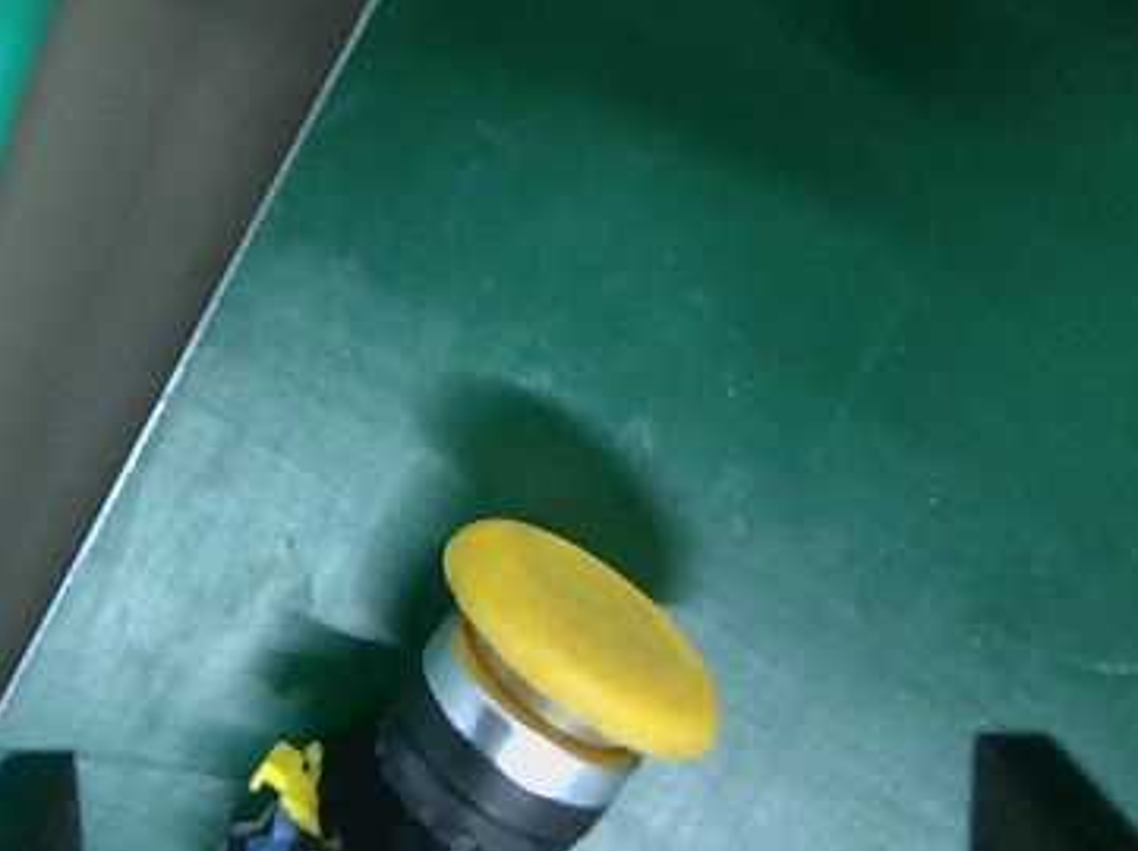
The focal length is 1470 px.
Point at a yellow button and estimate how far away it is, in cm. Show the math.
Pixel: (550, 609)
Edge pixels: (449, 548), (717, 727)
Span in pixels = sqrt((717 - 449)**2 + (727 - 548)**2) = 322 px
Real span ~ 3.9 cm
Distance from the camera = focal length * real span / span in pixels = 1470 * 3.9 / 322 = 17.8 cm
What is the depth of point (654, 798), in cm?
19.8
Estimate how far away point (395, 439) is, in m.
0.19
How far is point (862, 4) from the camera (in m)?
0.18
